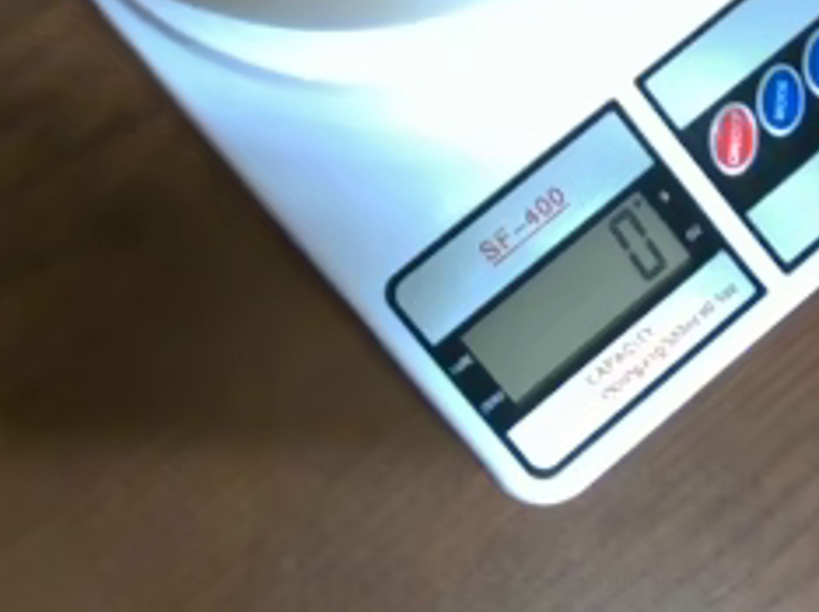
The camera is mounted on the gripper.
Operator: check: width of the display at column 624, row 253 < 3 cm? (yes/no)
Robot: yes
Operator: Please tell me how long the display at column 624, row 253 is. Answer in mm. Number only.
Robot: 53
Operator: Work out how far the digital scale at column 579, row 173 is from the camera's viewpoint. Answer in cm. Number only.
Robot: 25.2
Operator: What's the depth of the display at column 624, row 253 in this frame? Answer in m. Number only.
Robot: 0.253
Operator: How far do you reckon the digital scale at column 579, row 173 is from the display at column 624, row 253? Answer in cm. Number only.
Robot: 2.0
